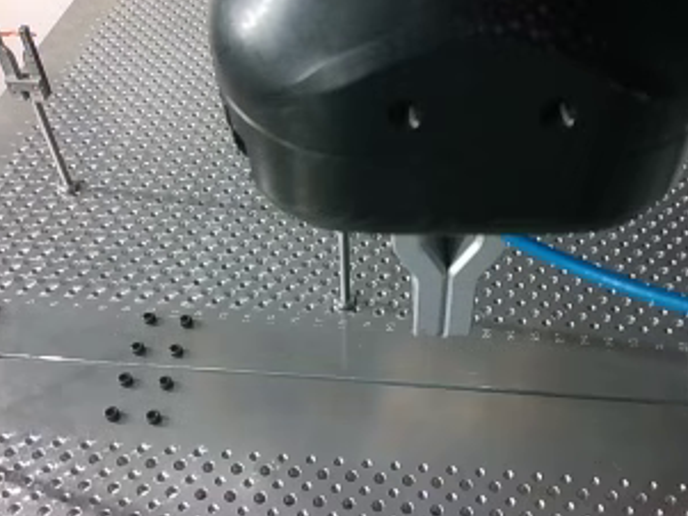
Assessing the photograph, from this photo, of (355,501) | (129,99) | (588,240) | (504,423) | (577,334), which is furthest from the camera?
(129,99)

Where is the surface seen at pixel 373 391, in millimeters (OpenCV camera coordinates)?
(23, 103, 531)

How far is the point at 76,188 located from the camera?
0.69 m

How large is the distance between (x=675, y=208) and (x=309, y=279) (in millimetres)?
367

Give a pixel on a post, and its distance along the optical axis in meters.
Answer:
[346,270], 0.563 meters

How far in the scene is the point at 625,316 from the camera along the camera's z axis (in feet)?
1.89

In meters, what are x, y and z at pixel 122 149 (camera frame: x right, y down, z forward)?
(-0.228, -0.112, 0.738)

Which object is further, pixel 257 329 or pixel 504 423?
pixel 257 329

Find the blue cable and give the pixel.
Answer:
(686, 309)

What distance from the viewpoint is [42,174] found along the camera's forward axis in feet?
2.33

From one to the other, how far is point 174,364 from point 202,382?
3.0cm

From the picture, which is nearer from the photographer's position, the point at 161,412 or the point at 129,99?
the point at 161,412

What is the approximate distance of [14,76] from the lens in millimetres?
613

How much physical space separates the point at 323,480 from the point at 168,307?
206 millimetres

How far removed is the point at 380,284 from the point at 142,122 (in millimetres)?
342

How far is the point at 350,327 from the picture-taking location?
0.57 meters

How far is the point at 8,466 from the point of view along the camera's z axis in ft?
1.62

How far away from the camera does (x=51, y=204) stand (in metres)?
0.68

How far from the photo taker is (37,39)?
0.96 m
